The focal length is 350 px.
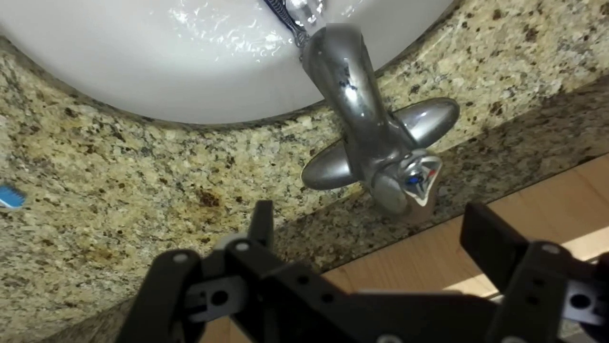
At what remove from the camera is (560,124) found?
12.15 inches

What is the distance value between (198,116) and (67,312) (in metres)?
0.328

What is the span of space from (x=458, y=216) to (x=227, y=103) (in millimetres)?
229

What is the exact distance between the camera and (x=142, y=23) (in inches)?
10.96

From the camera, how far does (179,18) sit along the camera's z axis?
278 millimetres

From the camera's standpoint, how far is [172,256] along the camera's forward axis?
10.6cm

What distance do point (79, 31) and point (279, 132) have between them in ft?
0.579

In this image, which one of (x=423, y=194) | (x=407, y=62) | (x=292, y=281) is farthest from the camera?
(x=407, y=62)

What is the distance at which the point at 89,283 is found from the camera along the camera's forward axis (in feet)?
1.363

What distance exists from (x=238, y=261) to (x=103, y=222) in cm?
31.5

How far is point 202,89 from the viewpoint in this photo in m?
0.317

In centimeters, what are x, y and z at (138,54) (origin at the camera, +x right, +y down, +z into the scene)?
(-14.0, -10.0, 29.5)

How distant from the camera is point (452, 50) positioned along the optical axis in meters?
0.290

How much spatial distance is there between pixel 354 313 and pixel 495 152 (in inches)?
11.78

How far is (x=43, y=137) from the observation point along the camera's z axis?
29.7cm

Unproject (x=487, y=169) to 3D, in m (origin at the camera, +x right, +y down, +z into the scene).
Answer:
(0.164, -0.003, 0.314)

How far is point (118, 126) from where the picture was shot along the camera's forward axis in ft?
0.981

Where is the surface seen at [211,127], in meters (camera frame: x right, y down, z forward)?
(-0.085, -0.041, 0.320)

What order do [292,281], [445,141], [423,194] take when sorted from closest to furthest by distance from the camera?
1. [292,281]
2. [423,194]
3. [445,141]

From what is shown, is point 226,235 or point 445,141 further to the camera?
point 226,235

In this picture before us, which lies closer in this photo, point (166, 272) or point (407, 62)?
point (166, 272)

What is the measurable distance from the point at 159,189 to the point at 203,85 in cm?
11.2

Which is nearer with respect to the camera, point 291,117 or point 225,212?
point 291,117
